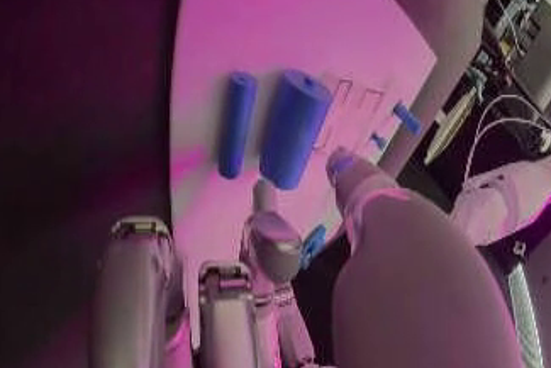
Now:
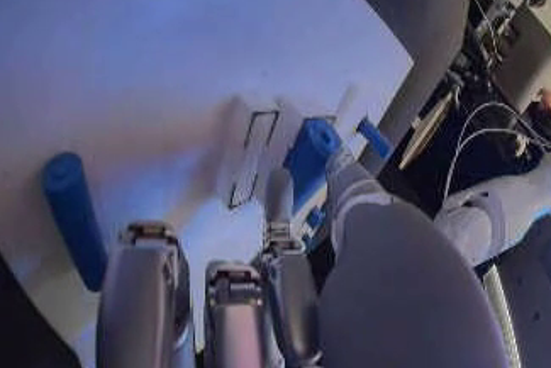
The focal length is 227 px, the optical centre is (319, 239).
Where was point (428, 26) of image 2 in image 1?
[447, 28]
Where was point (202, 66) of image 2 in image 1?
[309, 55]
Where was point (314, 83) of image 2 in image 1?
[365, 74]
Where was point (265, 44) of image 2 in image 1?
[341, 45]
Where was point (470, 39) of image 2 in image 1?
[489, 36]
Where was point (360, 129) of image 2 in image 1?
[395, 111]
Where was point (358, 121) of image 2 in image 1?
[394, 104]
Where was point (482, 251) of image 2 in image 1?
[499, 224]
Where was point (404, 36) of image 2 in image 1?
[428, 38]
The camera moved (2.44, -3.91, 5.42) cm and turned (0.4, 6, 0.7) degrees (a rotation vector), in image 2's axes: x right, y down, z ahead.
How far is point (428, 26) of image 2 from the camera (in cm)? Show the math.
Same point in image 1: (447, 28)
Lens distortion: too large to triangulate
Depth ~ 22.2 cm
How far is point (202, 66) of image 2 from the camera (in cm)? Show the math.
Same point in image 1: (309, 55)
Lens distortion: too large to triangulate
Depth ~ 7.2 cm
